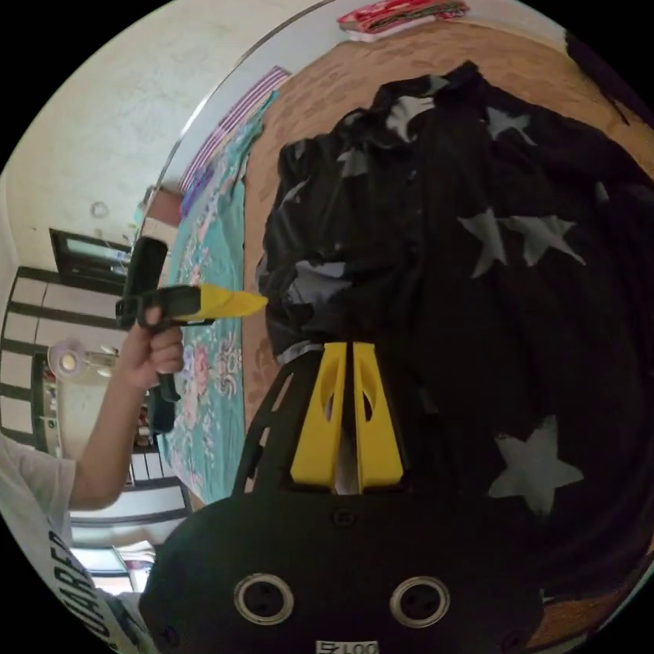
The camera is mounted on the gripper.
Please report the distance between the lens and the spot at pixel [205, 254].
1. 346 millimeters 2. 625 millimeters 3. 192 millimeters 4. 1130 millimeters
2.
Camera-to-spot at pixel [508, 341] range?
1. 119 millimeters 2. 187 millimeters
1.
Would you say the spot at pixel [193, 368] is behind the spot at pixel [489, 296], depth-wise, from the camera's view?
1. Yes 2. No
1.
Could you estimate how far the spot at pixel [524, 365] is from the camera?
1. 108 millimeters 2. 61 millimeters
1.
Guess how far the spot at pixel [233, 178] is from the lens.
1. 367 millimeters 2. 629 millimeters 3. 1078 millimeters 4. 214 millimeters
2.
Depth to the spot at pixel [413, 183], please.
1. 108 millimeters 2. 186 millimeters 3. 63 millimeters
2.
